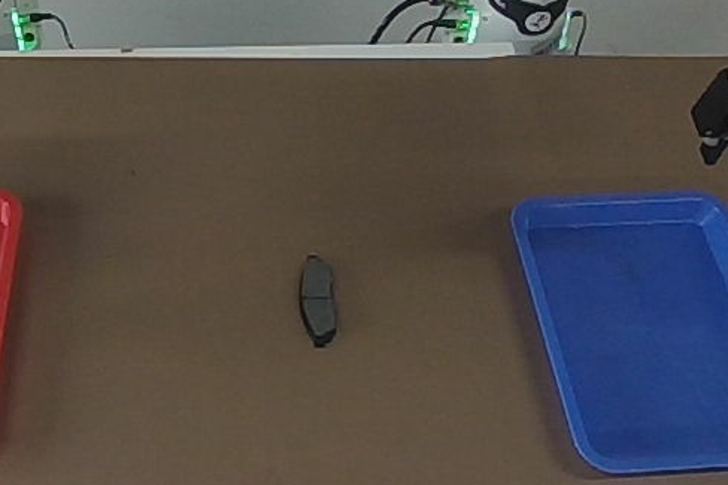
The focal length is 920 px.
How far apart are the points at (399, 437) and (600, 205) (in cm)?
38.6
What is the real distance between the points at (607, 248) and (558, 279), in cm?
8.2
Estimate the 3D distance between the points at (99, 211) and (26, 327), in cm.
17.3
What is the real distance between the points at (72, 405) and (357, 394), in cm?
29.7
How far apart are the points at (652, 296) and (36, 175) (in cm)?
73.4
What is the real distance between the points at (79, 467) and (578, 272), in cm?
59.3
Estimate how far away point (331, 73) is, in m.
1.234
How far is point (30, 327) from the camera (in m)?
0.996
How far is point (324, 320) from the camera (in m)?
1.002
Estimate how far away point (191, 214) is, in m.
1.094
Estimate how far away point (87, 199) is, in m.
1.101
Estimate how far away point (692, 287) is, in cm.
104.0
